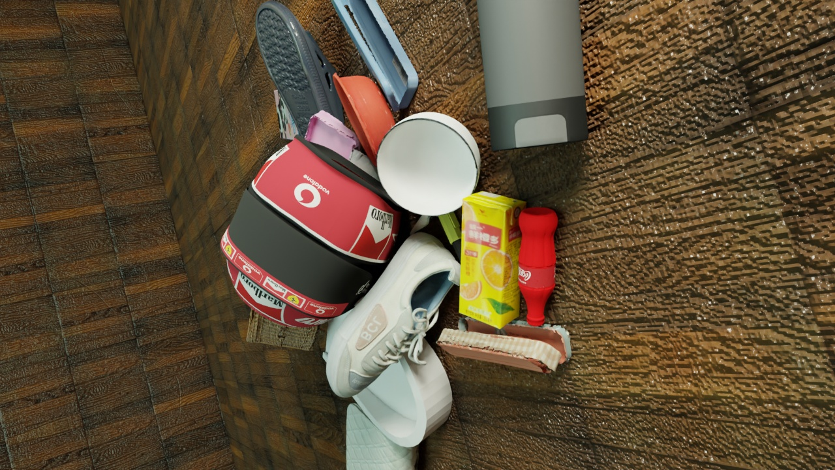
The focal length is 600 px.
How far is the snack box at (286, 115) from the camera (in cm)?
104.1
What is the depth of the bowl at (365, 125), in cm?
78.1
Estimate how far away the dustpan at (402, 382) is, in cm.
88.0
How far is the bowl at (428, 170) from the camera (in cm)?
66.2
